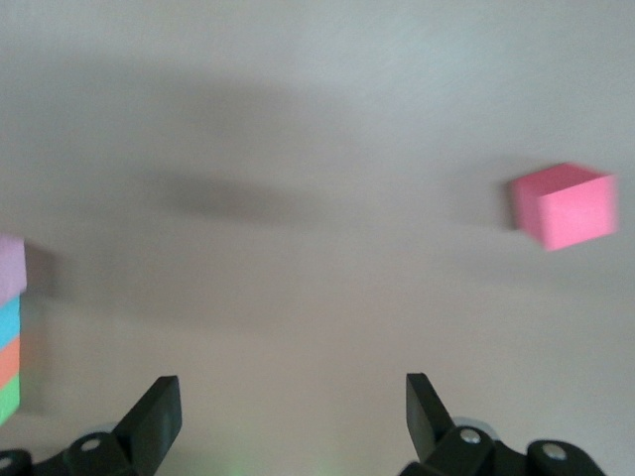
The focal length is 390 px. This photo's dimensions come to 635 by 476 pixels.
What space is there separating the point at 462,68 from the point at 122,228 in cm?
38.3

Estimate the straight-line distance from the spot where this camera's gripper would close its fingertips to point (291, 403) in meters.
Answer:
0.386

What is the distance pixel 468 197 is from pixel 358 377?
26.4 cm

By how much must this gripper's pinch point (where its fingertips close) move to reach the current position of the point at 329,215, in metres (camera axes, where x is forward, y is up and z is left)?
(0.247, 0.085, -0.022)

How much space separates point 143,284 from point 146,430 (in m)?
0.356

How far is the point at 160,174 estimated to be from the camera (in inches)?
15.47

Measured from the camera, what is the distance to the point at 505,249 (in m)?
0.427

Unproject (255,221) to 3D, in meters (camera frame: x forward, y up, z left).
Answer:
(0.413, 0.019, 0.069)

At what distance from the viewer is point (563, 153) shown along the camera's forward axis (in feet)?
1.265

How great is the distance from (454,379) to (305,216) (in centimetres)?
29.6

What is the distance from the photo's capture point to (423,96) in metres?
0.364

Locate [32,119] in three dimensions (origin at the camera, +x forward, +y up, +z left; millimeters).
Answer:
(371, 117, 281)

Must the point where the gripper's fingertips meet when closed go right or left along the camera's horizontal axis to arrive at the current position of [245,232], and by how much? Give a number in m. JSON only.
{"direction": "left", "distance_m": 0.070}

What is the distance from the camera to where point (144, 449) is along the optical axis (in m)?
0.119

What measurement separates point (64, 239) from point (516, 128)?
0.490 m

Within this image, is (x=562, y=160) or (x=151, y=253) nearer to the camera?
(x=562, y=160)

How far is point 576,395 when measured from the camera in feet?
1.677

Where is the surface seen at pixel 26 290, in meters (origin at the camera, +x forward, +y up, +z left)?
(0.446, -0.059, 0.345)

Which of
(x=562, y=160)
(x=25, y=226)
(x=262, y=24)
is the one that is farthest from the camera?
(x=25, y=226)

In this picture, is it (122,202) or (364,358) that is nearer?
(122,202)

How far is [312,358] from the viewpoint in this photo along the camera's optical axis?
48.5 centimetres

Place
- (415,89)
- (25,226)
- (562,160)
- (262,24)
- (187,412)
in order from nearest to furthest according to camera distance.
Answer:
1. (262,24)
2. (415,89)
3. (562,160)
4. (25,226)
5. (187,412)

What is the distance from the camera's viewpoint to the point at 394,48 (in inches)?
13.70

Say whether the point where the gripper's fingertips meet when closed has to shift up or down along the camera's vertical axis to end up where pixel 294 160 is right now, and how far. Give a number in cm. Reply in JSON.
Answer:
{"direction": "up", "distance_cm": 14.0}

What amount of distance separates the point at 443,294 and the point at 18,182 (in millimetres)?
478

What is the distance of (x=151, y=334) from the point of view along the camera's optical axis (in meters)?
0.471

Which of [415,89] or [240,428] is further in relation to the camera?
[240,428]
